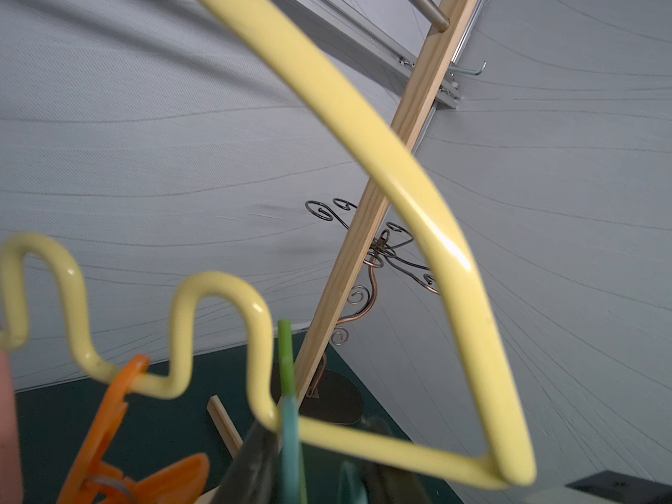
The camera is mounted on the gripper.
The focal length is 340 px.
(1) The point at [593, 491] is it farther from camera than the point at [234, 240]? Answer yes or no.
Solution: no
(2) What is the Euclidean distance between the point at [191, 147] and the point at [665, 465]? Tell me briefly.
Solution: Somewhere around 0.739 m.
(3) Tell me the distance from the viewpoint to the point at [240, 456]. Tell me briefly.
Solution: I'd say 0.079 m.
